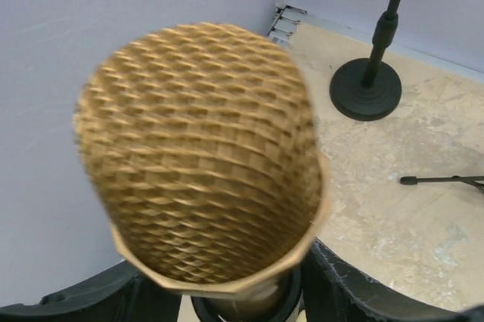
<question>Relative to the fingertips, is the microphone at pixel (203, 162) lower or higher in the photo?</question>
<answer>higher</answer>
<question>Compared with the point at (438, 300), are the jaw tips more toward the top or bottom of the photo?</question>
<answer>top</answer>
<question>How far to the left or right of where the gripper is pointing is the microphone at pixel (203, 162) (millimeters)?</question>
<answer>3 millimetres to the left</answer>
